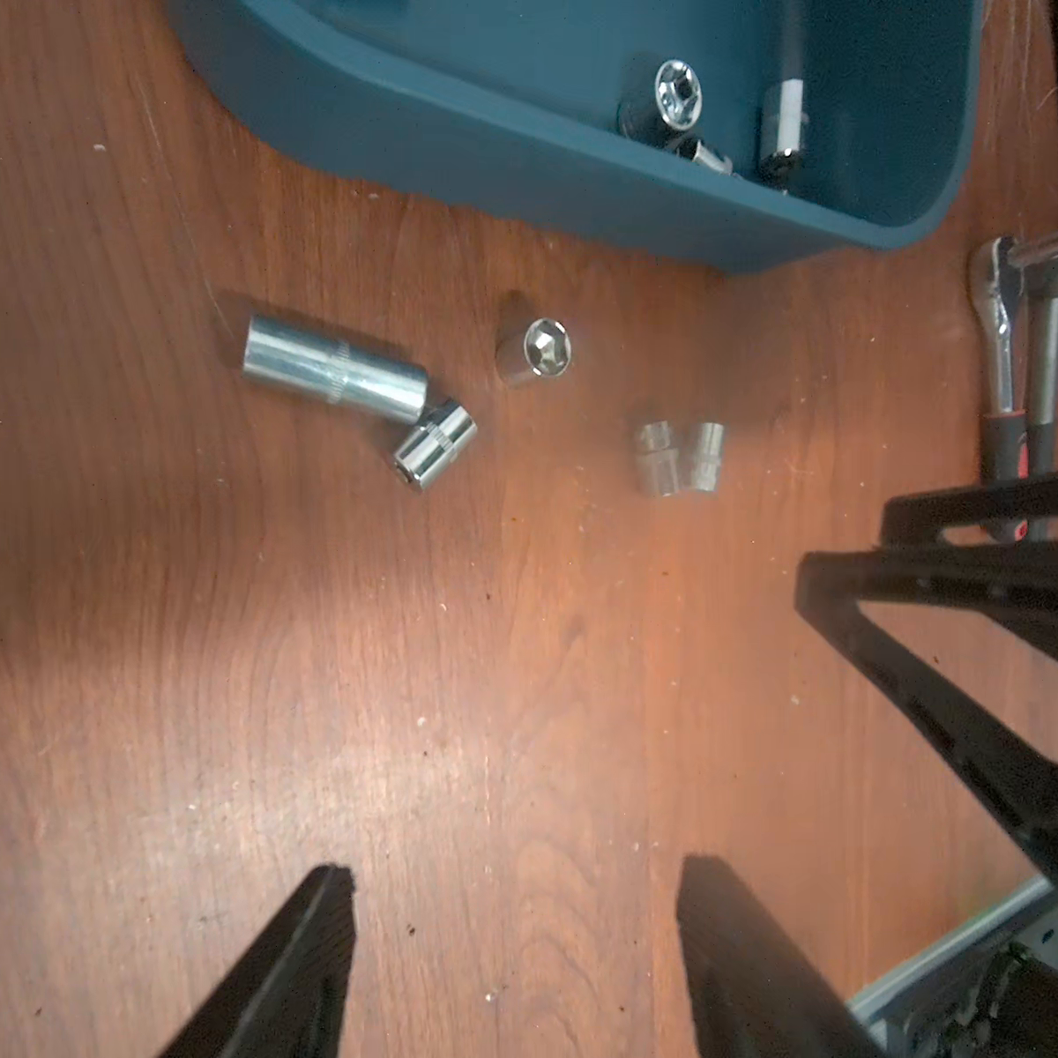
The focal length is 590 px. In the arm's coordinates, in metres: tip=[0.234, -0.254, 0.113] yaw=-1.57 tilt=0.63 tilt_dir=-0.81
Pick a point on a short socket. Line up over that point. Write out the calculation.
Short socket: at (443, 431)
Going straight down, the gripper lands at: (372, 692)
Gap right in the picture ≈ 0.018 m
Gap up in the picture ≈ 0.075 m
Picture right, in the arm's axes = (cos(yaw), sin(yaw)) = (cos(-1.57), sin(-1.57)) = (0.001, -1.000)
Picture up, in the arm's axes = (-sin(yaw), cos(yaw)) = (1.000, 0.001)
Move = gap right * picture right + gap up * picture up = 0.018 * (0.001, -1.000) + 0.075 * (1.000, 0.001) = (0.075, -0.018) m
New position = tip + move = (0.234, -0.254) + (0.075, -0.018) = (0.309, -0.272) m
Distance to move = sqrt(0.075^2 + (-0.018)^2) = 0.077 m
Lined up before moving (within 0.02 m)? 0.077 >= 0.02, so no
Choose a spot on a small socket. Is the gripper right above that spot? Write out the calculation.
Small socket: at (655, 443)
Going straight down, the gripper lands at: (372, 692)
Gap right in the picture ≈ 0.100 m
Gap up in the picture ≈ 0.076 m
Picture right, in the arm's axes = (cos(yaw), sin(yaw)) = (cos(-1.57), sin(-1.57)) = (0.001, -1.000)
Picture up, in the arm's axes = (-sin(yaw), cos(yaw)) = (1.000, 0.001)
Move = gap right * picture right + gap up * picture up = 0.100 * (0.001, -1.000) + 0.076 * (1.000, 0.001) = (0.076, -0.100) m
New position = tip + move = (0.234, -0.254) + (0.076, -0.100) = (0.310, -0.354) m
Distance to move = sqrt(0.076^2 + (-0.100)^2) = 0.126 m
Lined up (within 0.02 m)? 0.126 >= 0.02, so no
